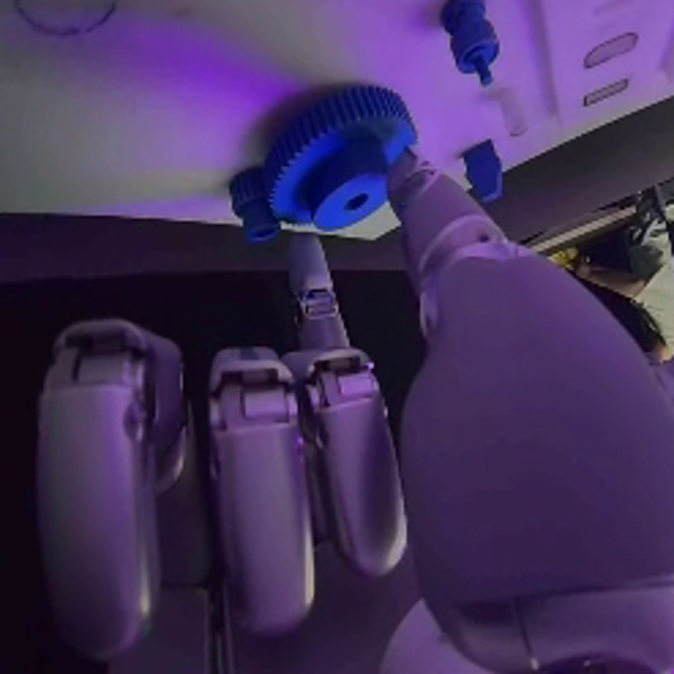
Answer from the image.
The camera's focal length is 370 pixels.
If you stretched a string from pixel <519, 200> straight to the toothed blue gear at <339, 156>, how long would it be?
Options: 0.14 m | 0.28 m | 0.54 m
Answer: 0.28 m
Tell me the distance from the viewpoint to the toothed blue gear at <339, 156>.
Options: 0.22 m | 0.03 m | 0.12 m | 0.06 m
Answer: 0.12 m
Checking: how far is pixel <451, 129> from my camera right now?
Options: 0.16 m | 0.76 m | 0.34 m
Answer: 0.16 m
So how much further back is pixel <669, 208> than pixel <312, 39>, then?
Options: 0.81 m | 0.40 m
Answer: 0.81 m
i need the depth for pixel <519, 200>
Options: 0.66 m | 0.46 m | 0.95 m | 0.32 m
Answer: 0.32 m
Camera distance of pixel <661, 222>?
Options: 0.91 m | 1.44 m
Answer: 0.91 m
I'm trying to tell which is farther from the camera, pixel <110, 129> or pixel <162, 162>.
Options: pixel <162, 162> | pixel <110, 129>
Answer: pixel <162, 162>
